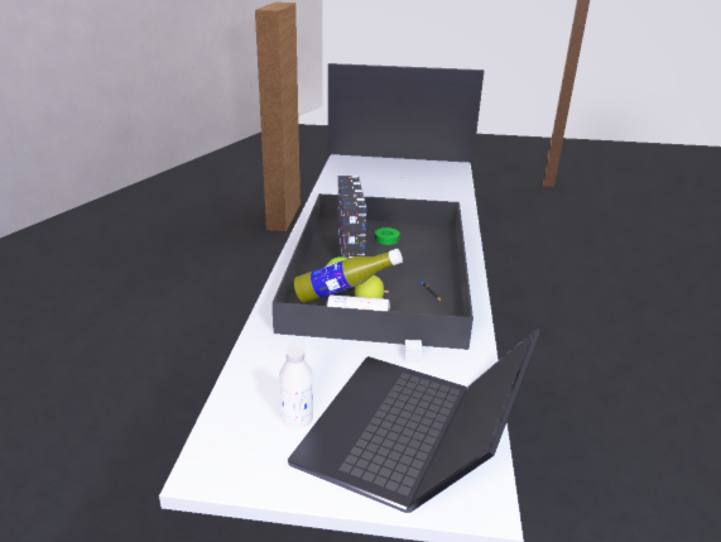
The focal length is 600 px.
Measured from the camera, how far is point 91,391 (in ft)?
7.701

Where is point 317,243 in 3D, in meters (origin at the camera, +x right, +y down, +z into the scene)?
(-0.115, -0.074, 1.615)

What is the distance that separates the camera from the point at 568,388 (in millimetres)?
2451

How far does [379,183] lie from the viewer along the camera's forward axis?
2026mm

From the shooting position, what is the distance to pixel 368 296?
51.38 inches

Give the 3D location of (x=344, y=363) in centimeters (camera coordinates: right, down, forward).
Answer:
(-3.2, 17.8, 116.8)

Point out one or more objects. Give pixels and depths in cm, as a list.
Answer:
- box (351, 217): 141.2 cm
- laptop (411, 428): 100.1 cm
- bottle (342, 276): 124.3 cm

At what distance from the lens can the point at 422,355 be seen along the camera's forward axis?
3.928 feet

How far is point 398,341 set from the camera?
48.25 inches

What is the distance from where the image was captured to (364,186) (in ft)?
6.567

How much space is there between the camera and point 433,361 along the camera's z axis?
1181 mm

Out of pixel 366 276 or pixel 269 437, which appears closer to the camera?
pixel 269 437

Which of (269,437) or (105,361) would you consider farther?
(105,361)

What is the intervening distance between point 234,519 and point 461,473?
1.288 m

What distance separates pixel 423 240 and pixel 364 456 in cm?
81.3

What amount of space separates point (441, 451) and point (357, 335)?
358 mm

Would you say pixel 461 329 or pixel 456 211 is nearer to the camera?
pixel 461 329

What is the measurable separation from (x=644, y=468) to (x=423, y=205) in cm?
122.9
